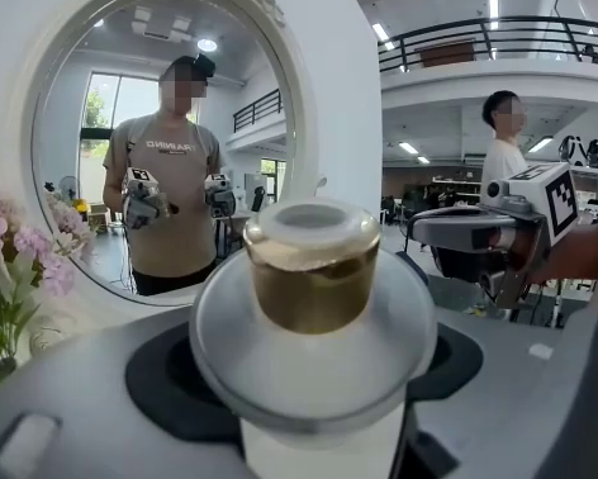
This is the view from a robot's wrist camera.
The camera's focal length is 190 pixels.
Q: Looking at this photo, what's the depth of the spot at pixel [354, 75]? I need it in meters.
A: 0.537 m
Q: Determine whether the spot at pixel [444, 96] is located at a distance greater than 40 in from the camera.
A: yep
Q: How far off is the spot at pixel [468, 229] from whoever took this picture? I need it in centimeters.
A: 13.6 cm
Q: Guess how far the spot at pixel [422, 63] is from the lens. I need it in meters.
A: 1.775 m
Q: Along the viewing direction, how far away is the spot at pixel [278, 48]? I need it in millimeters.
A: 279 mm
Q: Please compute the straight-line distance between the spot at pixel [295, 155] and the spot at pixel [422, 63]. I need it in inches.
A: 129.8 in
